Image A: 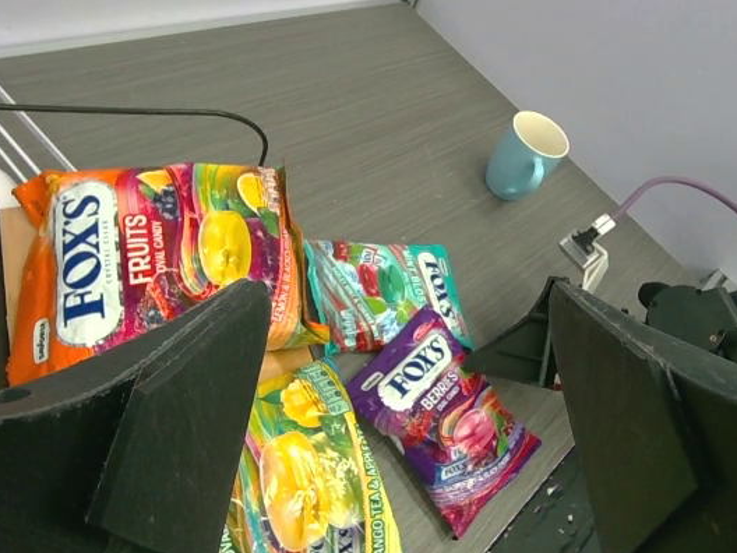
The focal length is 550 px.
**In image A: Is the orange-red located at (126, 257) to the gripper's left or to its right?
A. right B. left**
B

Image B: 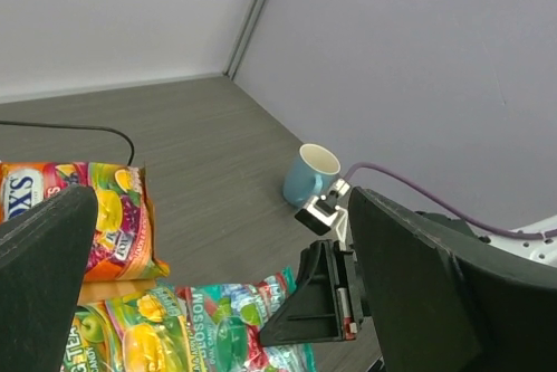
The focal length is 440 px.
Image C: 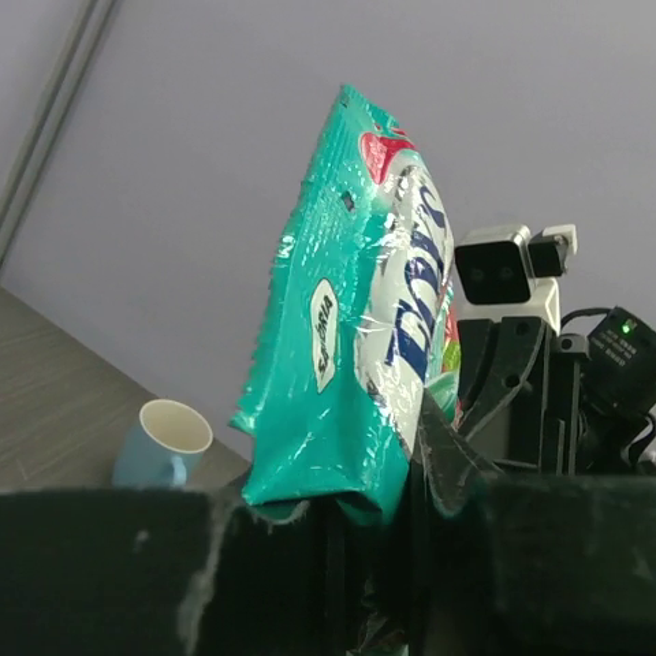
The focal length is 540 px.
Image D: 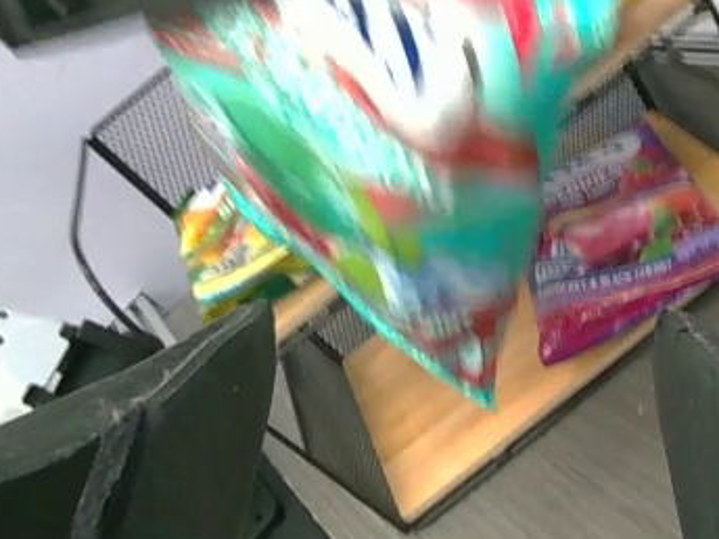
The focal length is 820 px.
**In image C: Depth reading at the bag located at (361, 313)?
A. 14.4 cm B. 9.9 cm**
B

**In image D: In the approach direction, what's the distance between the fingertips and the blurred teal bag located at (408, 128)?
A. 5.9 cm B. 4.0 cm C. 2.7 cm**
B

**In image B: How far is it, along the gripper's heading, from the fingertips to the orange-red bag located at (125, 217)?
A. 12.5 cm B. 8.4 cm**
A

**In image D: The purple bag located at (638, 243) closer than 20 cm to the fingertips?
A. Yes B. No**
B

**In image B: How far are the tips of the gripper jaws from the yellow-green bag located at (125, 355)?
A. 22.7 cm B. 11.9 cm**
A

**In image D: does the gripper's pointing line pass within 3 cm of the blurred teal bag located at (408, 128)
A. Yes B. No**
A

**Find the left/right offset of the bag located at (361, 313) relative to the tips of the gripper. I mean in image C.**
0.2 cm left

